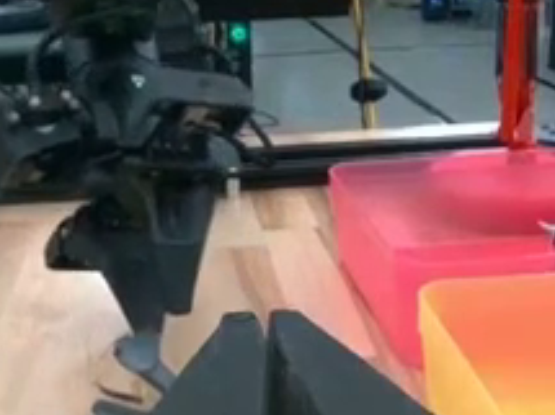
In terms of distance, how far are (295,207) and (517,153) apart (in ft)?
0.594

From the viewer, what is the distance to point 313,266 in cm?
60.2

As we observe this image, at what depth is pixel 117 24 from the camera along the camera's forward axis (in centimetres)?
41.8

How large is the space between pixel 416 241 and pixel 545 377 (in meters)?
0.212

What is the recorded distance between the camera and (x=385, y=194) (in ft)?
2.100

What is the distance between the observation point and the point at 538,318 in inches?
17.12

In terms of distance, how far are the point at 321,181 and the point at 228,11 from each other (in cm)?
52.2

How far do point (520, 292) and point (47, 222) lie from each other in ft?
1.344

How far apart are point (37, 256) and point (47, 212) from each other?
0.092 m

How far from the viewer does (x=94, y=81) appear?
0.415 meters

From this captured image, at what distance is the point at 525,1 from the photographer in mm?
661

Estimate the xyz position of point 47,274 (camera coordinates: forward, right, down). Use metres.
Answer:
(0.595, -0.168, 0.049)

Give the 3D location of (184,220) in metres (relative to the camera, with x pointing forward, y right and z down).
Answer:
(0.424, -0.048, 0.006)

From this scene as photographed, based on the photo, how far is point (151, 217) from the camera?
0.412m

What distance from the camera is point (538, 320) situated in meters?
0.435

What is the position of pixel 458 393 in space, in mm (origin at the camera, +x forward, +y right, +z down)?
(360, 74, 78)

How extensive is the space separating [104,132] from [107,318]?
0.167 metres

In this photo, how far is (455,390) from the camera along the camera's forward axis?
0.365m
